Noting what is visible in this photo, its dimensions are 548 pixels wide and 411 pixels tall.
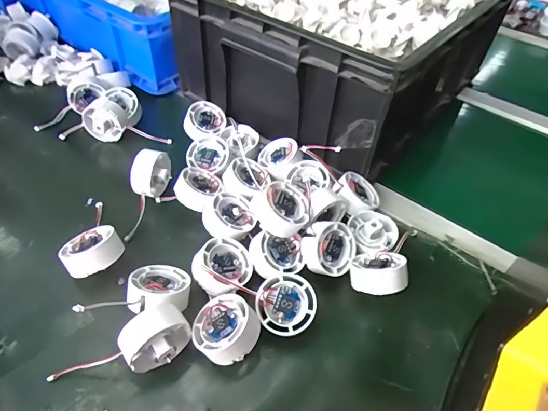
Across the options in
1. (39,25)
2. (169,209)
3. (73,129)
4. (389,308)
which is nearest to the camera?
(389,308)

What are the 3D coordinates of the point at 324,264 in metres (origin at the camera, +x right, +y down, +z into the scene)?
(0.050, 0.059, 0.390)

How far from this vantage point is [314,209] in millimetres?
412

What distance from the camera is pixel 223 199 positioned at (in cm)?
43.3

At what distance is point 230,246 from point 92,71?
0.399m

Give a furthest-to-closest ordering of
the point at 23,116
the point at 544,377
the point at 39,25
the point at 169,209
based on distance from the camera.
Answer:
the point at 39,25 → the point at 23,116 → the point at 169,209 → the point at 544,377

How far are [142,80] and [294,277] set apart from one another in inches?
17.12

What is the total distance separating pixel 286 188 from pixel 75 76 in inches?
14.90

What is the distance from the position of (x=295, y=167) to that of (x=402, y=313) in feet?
0.667

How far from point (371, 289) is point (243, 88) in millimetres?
321

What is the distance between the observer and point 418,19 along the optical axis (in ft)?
1.650

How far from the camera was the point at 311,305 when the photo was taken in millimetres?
354

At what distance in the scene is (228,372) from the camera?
0.340m

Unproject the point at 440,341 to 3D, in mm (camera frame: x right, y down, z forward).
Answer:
(155, 126, 367)

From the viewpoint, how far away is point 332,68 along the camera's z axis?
0.428 meters

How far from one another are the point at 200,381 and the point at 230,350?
0.039 meters

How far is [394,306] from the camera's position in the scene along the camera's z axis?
1.259 feet

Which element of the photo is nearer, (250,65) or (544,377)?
(544,377)

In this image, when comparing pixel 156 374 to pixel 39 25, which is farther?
pixel 39 25

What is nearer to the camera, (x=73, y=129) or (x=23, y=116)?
(x=73, y=129)

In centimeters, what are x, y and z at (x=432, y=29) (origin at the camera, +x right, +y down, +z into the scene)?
(19.9, -22.1, 49.6)

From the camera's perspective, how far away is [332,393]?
0.326m

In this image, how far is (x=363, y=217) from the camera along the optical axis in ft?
1.472
